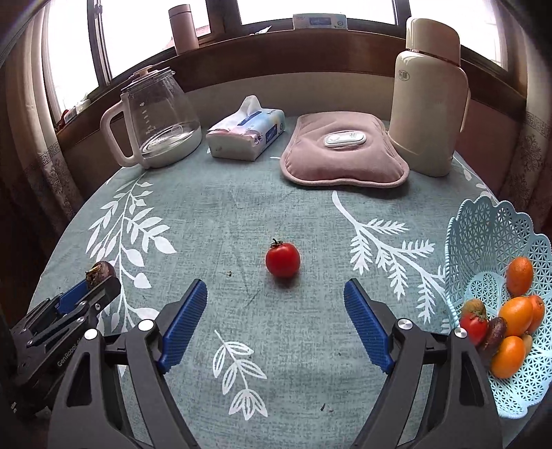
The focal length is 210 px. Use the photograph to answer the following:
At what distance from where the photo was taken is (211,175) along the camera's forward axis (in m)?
0.299

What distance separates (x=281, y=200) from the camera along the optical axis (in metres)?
0.243

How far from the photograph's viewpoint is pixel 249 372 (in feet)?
0.413

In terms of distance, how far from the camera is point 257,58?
1.266 feet

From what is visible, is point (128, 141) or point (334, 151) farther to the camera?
point (128, 141)

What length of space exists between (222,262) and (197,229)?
0.061 m

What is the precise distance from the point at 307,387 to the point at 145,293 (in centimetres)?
17.2

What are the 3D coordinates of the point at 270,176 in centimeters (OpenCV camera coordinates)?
(-0.5, -6.7, 27.8)

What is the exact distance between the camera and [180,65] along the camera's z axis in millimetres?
398

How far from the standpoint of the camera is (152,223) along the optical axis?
0.815 ft

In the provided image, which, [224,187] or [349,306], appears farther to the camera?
[224,187]

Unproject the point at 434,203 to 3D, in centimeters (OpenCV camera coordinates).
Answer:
(20.1, -2.9, 20.9)

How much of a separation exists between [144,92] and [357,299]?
437 millimetres

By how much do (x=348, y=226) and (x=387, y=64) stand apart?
460 millimetres

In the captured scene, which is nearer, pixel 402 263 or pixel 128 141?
pixel 402 263

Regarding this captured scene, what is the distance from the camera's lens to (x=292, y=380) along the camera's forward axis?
4.66 inches

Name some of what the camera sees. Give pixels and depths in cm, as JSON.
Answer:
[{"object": "tomato", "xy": [283, 260], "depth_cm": 16.7}]

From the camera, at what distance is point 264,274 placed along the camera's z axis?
184mm
